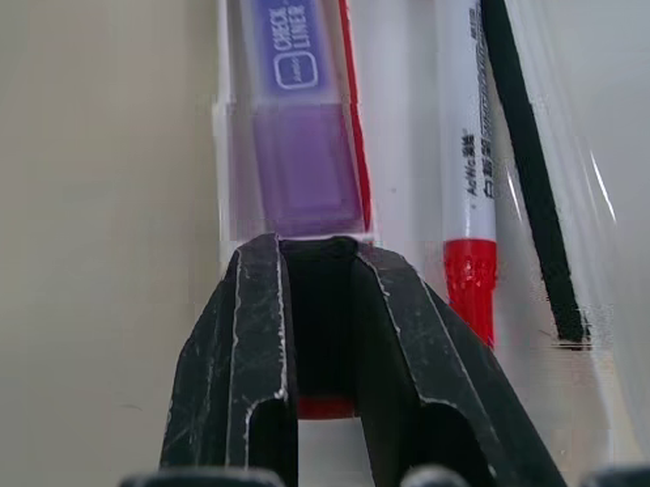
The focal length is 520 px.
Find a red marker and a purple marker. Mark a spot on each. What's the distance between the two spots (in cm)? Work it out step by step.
Red marker: pixel (463, 80), depth ≈ 14.9 cm
Purple marker: pixel (302, 147), depth ≈ 13.9 cm
Difference across the image ≈ 5.1 cm
Depth difference = 14.9 − 13.9 = 1.0 cm
Straight-line distance = √(difference across the image² + depth difference²) = √(5.1² + 1.0²) = 5.2 cm
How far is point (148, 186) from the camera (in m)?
0.15
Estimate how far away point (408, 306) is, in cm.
6.9
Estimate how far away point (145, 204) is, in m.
0.14
